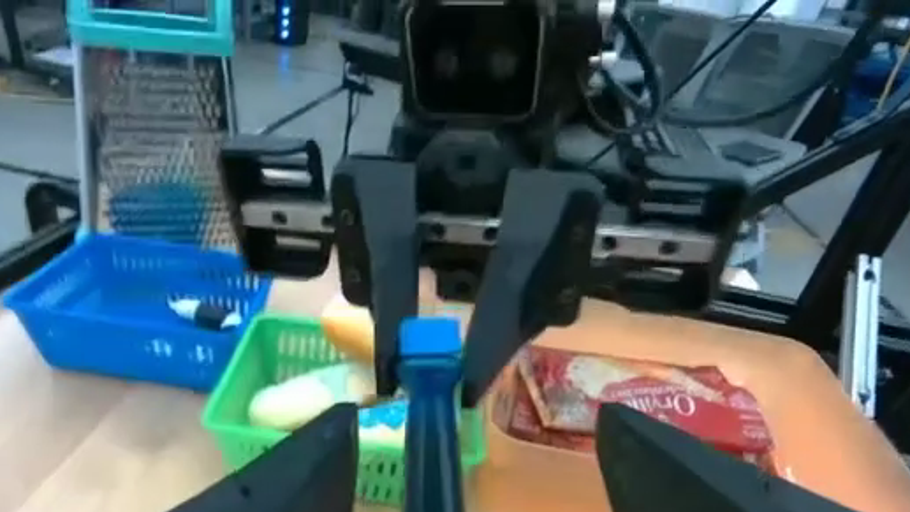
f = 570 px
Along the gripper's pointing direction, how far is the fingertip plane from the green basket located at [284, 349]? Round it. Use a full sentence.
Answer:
The approach-axis offset between the TCP and the green basket located at [284, 349] is 27 centimeters.
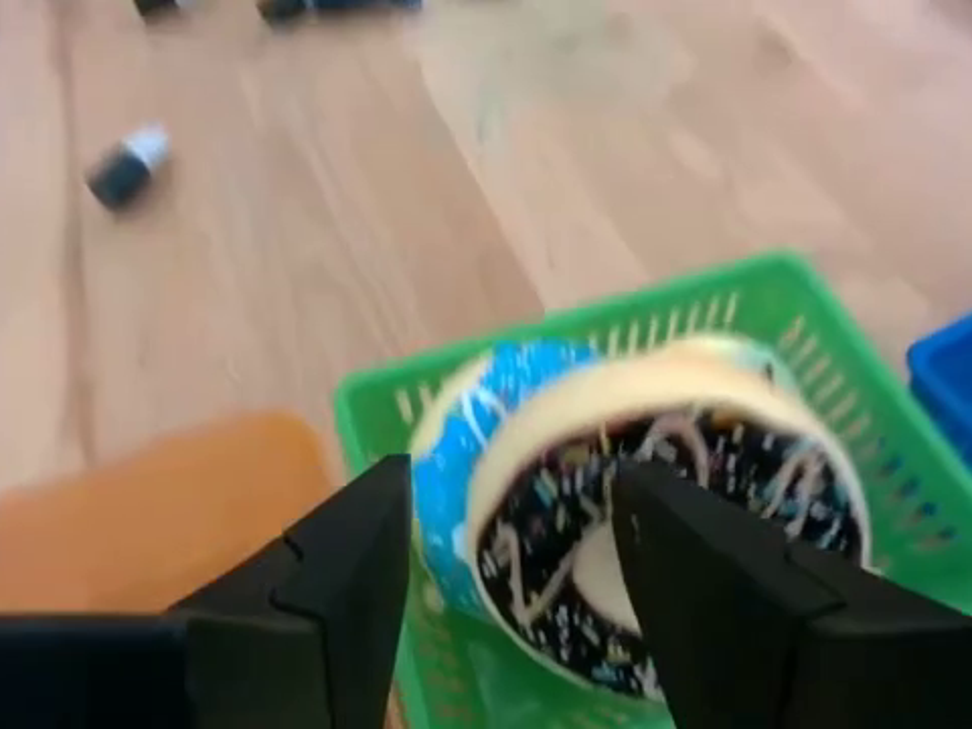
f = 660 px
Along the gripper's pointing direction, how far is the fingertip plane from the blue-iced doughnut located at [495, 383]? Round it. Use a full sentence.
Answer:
The approach-axis offset between the TCP and the blue-iced doughnut located at [495, 383] is 7 centimeters.
